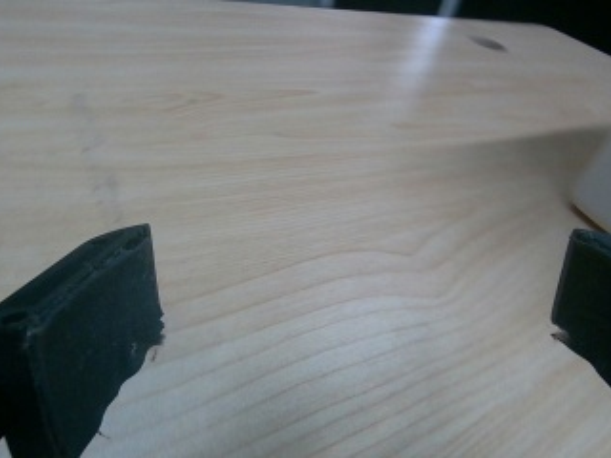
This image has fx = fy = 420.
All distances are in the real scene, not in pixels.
the spot at pixel (201, 342) → the spot at pixel (432, 348) length - 87 mm
Distance (the spot at pixel (568, 50), the spot at pixel (457, 317)) - 601 mm
line length the spot at pixel (291, 241) to the spot at pixel (220, 79) - 164 mm
the spot at pixel (568, 50) distance from lens - 587 mm
the spot at pixel (220, 79) distance to camera - 295 mm
measured depth of the spot at pixel (432, 348) - 159 mm
closer: the spot at pixel (457, 317) or the spot at pixel (470, 439) - The spot at pixel (470, 439)
the spot at pixel (201, 342) observed depth - 143 mm
